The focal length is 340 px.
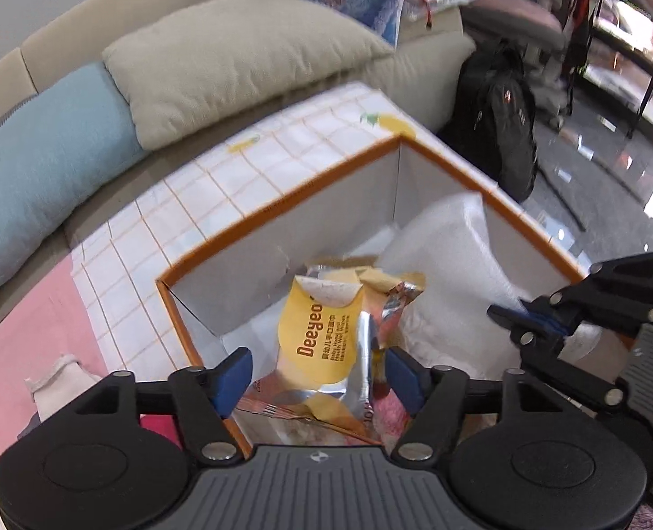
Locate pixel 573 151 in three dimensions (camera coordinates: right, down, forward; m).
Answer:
(0.971, -0.450, 0.991)

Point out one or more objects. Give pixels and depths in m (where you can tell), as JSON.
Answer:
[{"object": "crumpled yellow Deeyeo wipes pack", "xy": [317, 337]}, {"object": "orange-rimmed storage box", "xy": [272, 218], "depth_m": 0.221}]

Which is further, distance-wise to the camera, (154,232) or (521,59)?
(521,59)

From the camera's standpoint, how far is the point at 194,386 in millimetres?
85

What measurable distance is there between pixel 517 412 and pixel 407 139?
22.4cm

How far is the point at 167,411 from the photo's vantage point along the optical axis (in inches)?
3.27

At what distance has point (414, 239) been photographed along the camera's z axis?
207 millimetres

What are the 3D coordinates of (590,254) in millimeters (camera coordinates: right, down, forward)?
(793, -39, 771)

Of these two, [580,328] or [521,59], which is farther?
[521,59]

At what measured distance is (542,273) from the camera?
0.190 m

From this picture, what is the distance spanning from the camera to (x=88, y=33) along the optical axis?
2.013 ft

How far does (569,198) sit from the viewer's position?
0.868m

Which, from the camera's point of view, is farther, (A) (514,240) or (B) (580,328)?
(A) (514,240)

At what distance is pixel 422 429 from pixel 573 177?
1259mm

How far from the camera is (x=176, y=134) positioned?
1.295 feet

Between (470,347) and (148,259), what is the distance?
0.330m

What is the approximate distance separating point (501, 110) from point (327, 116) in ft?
1.520

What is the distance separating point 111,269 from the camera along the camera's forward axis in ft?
1.091
